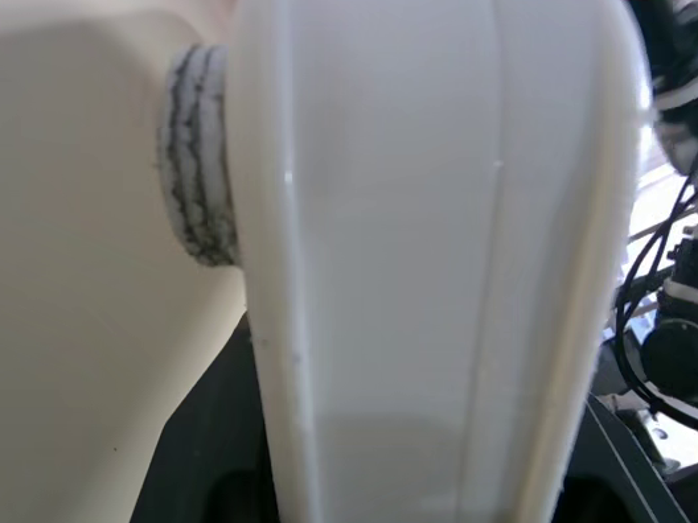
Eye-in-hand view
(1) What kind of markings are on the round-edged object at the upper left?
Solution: It has dark, uneven, jagged lines running along its pale surface.
(2) Need the farther of the spot at (693, 307) and the spot at (210, 369) from the camera. Return JSON.
Solution: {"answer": "spot at (693, 307)"}
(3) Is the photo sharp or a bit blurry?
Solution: It's a bit blurry, with soft edges and little fine detail.
(4) Give the depth of the spot at (496, 153) relative to the camera. Give it in millimeters. No need to be exact. Return JSON.
Solution: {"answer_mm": 53}
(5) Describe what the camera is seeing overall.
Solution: A large, smooth, glossy white object fills the middle of the view, in front of dark parts at the bottom. A pale object with dark streaks sticks out at its upper left against a plain cream-coloured surface. On the right there are black cables and dark equipment with bright light behind them.
(6) Camera-to-point at (440, 223) range, in millimeters? No need to be exact. Return JSON.
Solution: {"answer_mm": 53}
